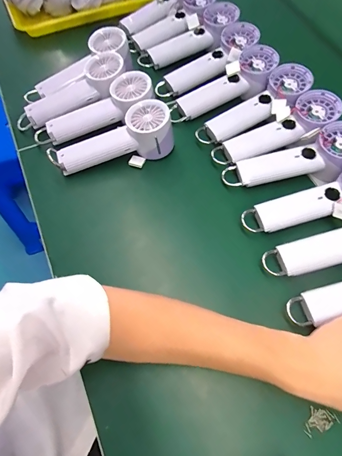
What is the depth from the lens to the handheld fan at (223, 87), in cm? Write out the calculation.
Edge pixels: (173, 122), (274, 49)
Physical size parallel to the image plane ~ 20.4 cm
Size in pixels = sqrt((274 - 173)**2 + (122 - 49)**2) = 125 px
Focal length ~ 300 px
Distance = focal length * physical size / size in pixels = 300 * 20.4 / 125 = 49.0 cm
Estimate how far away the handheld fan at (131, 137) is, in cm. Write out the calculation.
Edge pixels: (55, 165), (168, 107)
Physical size parallel to the image plane ~ 18.6 cm
Size in pixels = sqrt((168 - 55)**2 + (165 - 107)**2) = 127 px
Distance = focal length * physical size / size in pixels = 300 * 18.6 / 127 = 43.9 cm
